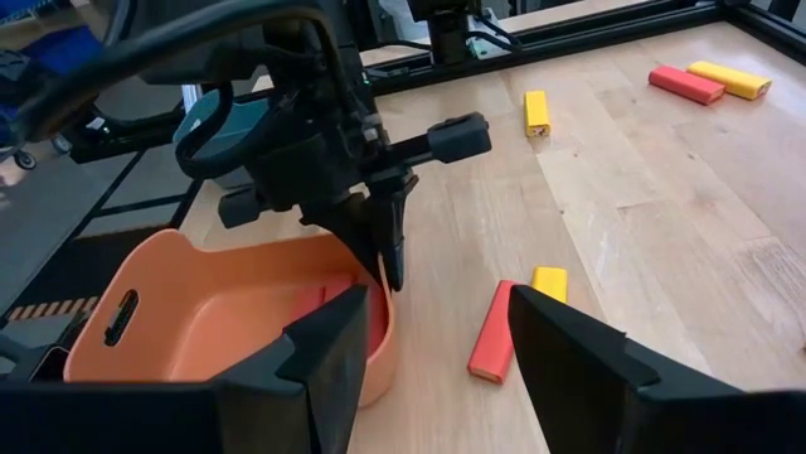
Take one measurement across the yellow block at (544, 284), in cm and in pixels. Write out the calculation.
Real size ≈ 2.4 cm
Edges: (531, 283), (565, 286)
Size in the image = √((565 − 531)² + (286 − 283)²) = 34 px
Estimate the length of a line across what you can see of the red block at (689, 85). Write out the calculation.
Real size ≈ 7.5 cm
Edges: (651, 72), (719, 96)
Size in the image = √((719 − 651)² + (96 − 72)²) = 72 px
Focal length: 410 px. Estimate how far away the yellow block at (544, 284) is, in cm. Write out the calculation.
Distance = focal length × real size ÷ size in the image = 410 × 2.4 ÷ 34 = 28.9 cm
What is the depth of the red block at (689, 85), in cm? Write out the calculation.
Distance = focal length × real size ÷ size in the image = 410 × 7.5 ÷ 72 = 42.7 cm
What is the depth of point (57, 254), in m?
1.999
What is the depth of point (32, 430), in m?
0.034
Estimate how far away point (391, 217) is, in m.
0.260
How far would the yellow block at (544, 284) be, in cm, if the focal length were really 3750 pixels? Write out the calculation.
Distance = focal length × real size ÷ size in the image = 3750 × 2.4 ÷ 34 = 264.7 cm
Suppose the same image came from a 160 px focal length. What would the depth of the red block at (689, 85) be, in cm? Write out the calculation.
Distance = focal length × real size ÷ size in the image = 160 × 7.5 ÷ 72 = 16.7 cm
